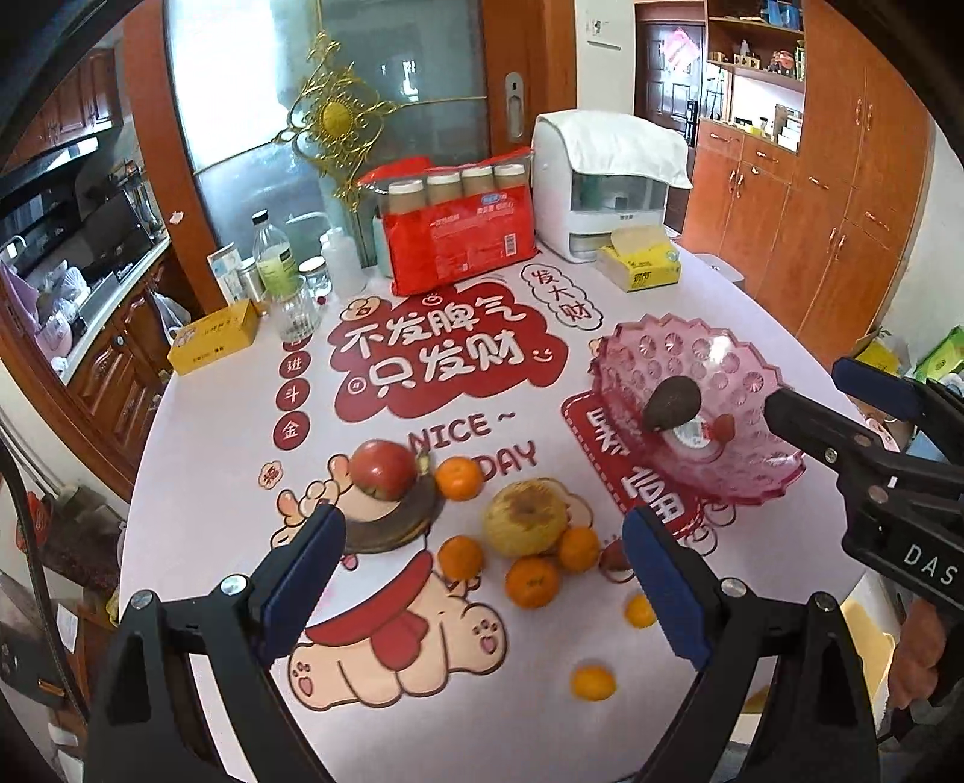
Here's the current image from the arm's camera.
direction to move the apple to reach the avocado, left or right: right
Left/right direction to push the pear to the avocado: right.
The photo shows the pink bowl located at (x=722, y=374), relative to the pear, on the right.
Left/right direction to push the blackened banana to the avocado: right.
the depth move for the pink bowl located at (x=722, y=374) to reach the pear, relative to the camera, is closer
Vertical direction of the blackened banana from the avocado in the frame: down
